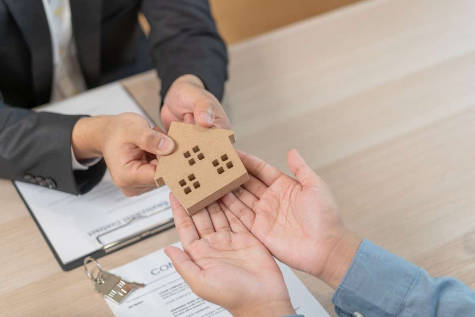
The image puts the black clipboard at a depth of 101 cm.
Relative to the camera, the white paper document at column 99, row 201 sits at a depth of 107 cm.
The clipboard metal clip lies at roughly 102 cm from the camera.
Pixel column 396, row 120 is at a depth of 117 cm.
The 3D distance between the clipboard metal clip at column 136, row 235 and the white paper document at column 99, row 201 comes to 9 cm.
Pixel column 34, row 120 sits 109 cm from the camera.
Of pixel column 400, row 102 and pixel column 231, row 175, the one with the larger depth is pixel column 400, row 102.
